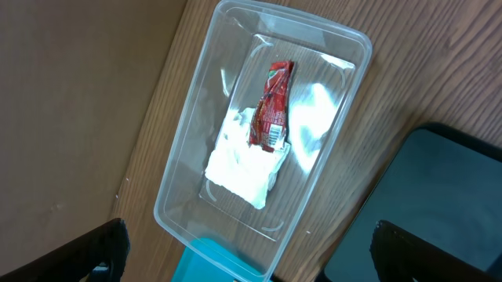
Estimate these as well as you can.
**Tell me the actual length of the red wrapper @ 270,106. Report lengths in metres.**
That's around 0.130 m.

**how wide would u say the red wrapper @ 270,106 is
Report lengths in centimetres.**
4.3 cm, roughly.

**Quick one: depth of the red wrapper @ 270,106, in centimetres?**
That's 35.0 cm.

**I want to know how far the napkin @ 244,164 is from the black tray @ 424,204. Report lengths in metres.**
It's about 0.244 m.

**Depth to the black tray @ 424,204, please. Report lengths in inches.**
Approximately 12.6 in.

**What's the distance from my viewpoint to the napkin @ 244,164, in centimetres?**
It's roughly 38.7 cm from the lens.

